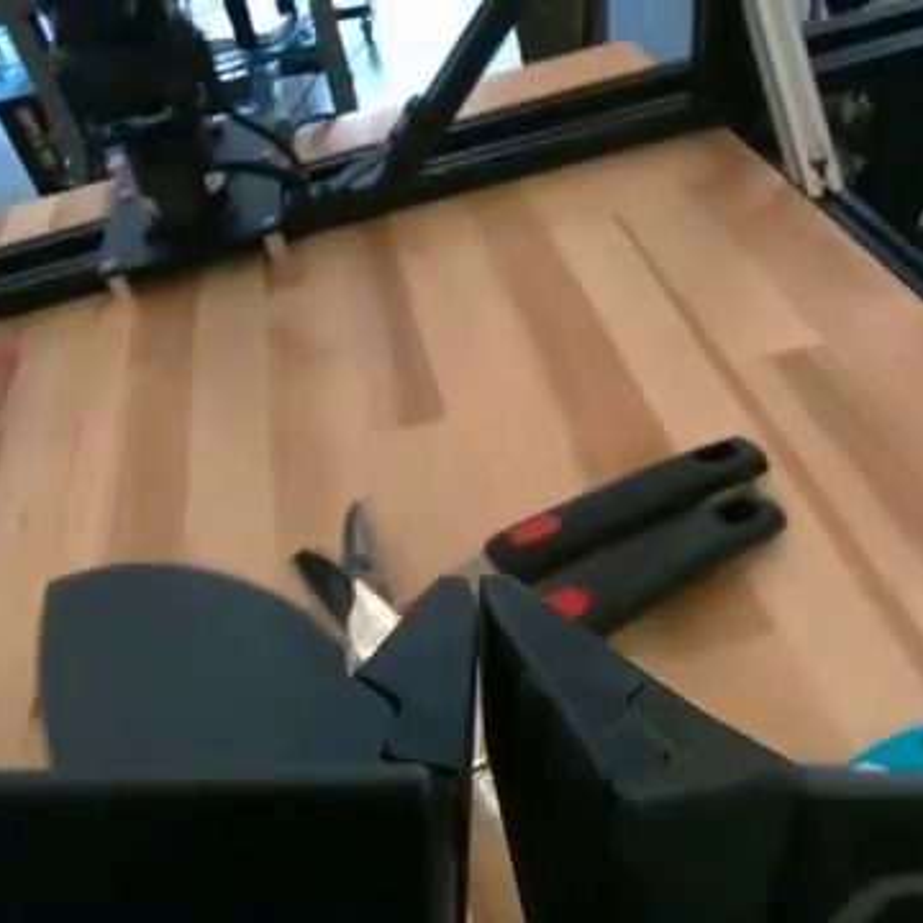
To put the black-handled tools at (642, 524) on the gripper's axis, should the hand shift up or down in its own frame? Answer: It's down in the gripper's frame.
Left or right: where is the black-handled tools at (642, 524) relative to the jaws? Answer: The answer is right.
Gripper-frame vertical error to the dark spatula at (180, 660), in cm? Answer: Move the gripper 9.9 centimetres down.
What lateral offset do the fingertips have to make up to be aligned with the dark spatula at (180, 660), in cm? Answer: That's 8.5 centimetres to the left.
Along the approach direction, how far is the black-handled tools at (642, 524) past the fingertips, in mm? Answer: Approximately 190 millimetres.
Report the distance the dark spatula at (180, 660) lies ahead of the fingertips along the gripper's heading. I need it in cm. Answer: Looks like 14.2 centimetres.
